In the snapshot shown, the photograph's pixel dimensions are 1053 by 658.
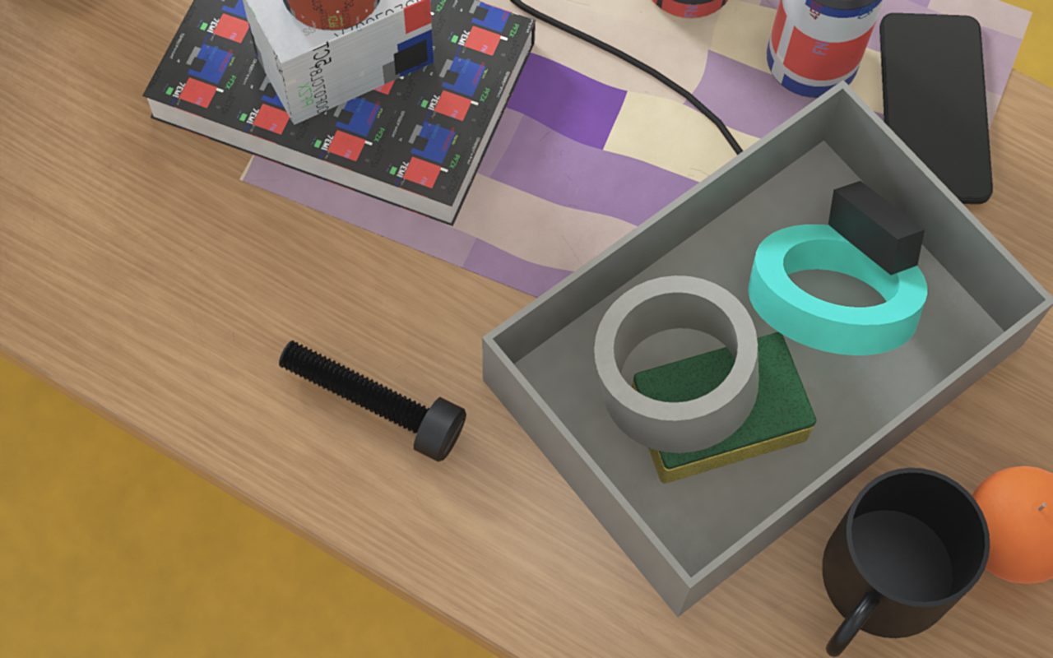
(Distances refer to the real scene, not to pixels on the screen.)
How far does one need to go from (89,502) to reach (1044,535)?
106.9 cm

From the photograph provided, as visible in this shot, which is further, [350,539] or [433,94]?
[433,94]

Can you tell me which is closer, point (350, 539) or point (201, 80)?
point (350, 539)

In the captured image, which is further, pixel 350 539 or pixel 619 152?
pixel 619 152

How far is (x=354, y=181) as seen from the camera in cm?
120.6

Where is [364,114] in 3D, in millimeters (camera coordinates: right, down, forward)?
(-110, -145, 1204)

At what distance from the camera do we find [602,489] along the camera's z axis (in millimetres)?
1073

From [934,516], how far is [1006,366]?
0.130 metres

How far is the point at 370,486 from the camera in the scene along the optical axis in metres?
1.138

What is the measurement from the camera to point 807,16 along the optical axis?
3.812ft

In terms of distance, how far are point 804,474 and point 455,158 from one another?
31.2cm

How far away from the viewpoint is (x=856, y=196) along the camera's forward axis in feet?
3.819

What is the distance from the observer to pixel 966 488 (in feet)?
3.757

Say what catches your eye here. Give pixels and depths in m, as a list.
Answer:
- bolt [382,400]: 1.132 m

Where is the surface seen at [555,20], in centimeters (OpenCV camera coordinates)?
(2.1, -22.0, 126.6)

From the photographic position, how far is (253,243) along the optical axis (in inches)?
47.31

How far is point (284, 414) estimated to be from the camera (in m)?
1.156
